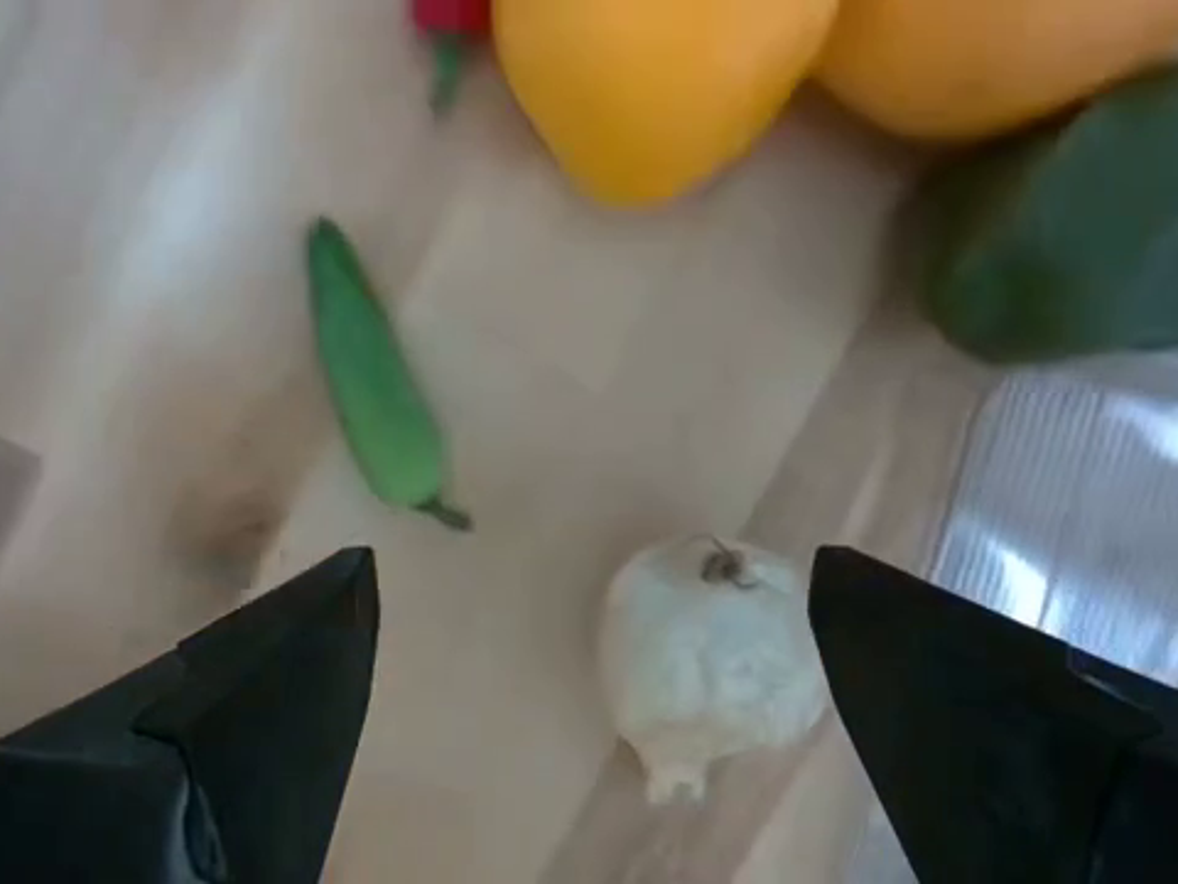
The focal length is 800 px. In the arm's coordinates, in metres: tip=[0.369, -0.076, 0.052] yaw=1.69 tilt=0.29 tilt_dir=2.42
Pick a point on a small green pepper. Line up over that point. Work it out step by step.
Small green pepper: at (374, 369)
Going straight down, the gripper lands at: (512, 499)
Error right in the picture ≈ -0.028 m
Error up in the picture ≈ 0.029 m
Picture right, in the arm's axes = (cos(yaw), sin(yaw)) = (cos(1.69), sin(1.69)) = (-0.119, 0.993)
Picture up, in the arm's axes = (-sin(yaw), cos(yaw)) = (-0.993, -0.119)
Move = error right * picture right + error up * picture up = -0.028 * (-0.119, 0.993) + 0.029 * (-0.993, -0.119) = (-0.025, -0.031) m
Goal = tip + move = (0.369, -0.076) + (-0.025, -0.031) = (0.344, -0.107) m
Length of the move = sqrt((-0.025)^2 + (-0.031)^2) = 0.040 m
Lined up before moving (within 0.02 m)? 0.040 >= 0.02, so no
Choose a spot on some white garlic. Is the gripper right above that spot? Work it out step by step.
White garlic: at (715, 664)
Going straight down, the gripper lands at: (512, 499)
Error right in the picture ≈ 0.029 m
Error up in the picture ≈ -0.023 m
Picture right, in the arm's axes = (cos(yaw), sin(yaw)) = (cos(1.69), sin(1.69)) = (-0.119, 0.993)
Picture up, in the arm's axes = (-sin(yaw), cos(yaw)) = (-0.993, -0.119)
Move = error right * picture right + error up * picture up = 0.029 * (-0.119, 0.993) + (-0.023) * (-0.993, -0.119) = (0.019, 0.032) m
Goal = tip + move = (0.369, -0.076) + (0.019, 0.032) = (0.388, -0.044) m
Length of the move = sqrt(0.019^2 + 0.032^2) = 0.037 m
Lined up (within 0.02 m)? 0.037 >= 0.02, so no
